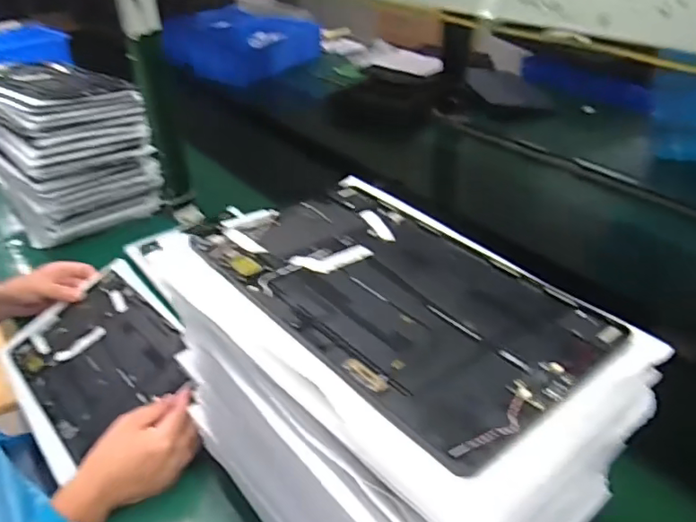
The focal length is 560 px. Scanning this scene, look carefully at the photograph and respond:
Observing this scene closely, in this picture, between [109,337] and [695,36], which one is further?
[109,337]

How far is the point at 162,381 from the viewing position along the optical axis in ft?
2.005

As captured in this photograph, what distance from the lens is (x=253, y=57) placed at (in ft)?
5.862

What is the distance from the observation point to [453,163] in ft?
4.816

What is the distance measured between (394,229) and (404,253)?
3.4cm

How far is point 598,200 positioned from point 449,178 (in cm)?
37.7

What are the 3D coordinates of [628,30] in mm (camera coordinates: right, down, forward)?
(147, -121, 304)

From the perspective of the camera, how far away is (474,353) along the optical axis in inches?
12.96

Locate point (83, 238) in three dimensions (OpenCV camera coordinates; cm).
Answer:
(-46.5, -4.0, 95.6)

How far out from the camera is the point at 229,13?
1.995m

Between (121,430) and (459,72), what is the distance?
1.126 metres

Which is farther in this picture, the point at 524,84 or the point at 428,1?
the point at 524,84

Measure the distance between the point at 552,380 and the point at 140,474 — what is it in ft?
1.238

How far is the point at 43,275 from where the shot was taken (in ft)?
2.408

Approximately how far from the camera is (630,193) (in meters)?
1.174

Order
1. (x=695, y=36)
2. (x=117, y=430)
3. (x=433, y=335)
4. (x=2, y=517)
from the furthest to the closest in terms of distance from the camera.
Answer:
(x=2, y=517) → (x=117, y=430) → (x=433, y=335) → (x=695, y=36)

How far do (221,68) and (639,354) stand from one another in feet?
5.346

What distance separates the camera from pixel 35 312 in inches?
29.33

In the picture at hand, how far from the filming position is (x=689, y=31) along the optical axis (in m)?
0.281

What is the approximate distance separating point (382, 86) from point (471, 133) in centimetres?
26.8

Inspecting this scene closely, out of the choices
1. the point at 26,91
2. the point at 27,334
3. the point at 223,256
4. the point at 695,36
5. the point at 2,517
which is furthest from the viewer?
the point at 26,91

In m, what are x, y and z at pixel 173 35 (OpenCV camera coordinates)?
(-0.582, -0.752, 1.828)
